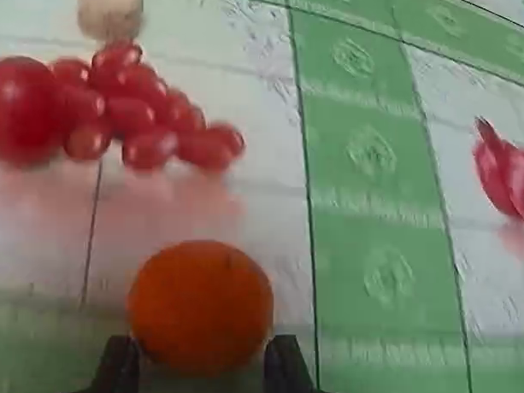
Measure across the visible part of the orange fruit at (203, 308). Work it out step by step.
Real span ≈ 3.4 cm
Edge pixels: (126, 308), (273, 308)
Span in the image = 273 − 126 = 147 px
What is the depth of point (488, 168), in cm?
20.0
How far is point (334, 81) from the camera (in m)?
0.199
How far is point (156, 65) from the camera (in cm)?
18.3
